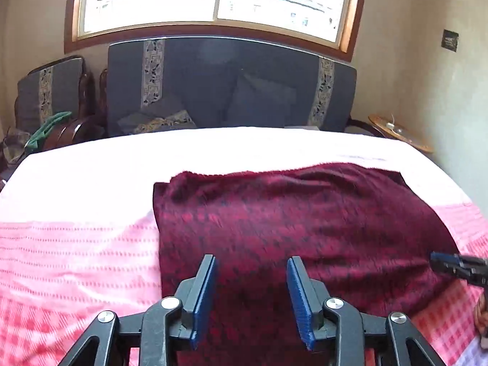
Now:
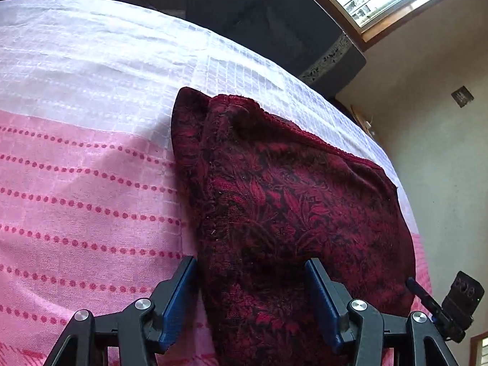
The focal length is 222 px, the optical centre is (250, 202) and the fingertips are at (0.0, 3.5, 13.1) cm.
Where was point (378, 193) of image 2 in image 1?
[333, 187]
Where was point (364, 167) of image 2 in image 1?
[309, 173]
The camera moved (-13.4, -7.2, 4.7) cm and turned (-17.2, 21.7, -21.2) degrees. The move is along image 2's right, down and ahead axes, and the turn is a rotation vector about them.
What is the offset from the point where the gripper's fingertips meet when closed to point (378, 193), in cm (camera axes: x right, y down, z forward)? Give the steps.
Same point in image 1: (333, 187)
Lens distortion: too large to triangulate
Depth by eye ≈ 22.3 cm
Right of the camera ≈ 14.6 cm
Down from the camera ≈ -1.1 cm
Offset = (right, down, depth) − fingertips = (14.6, -1.1, 22.3) − (0.0, 3.5, 13.1) = (14.6, -4.6, 9.2) cm
Between the fingers? no
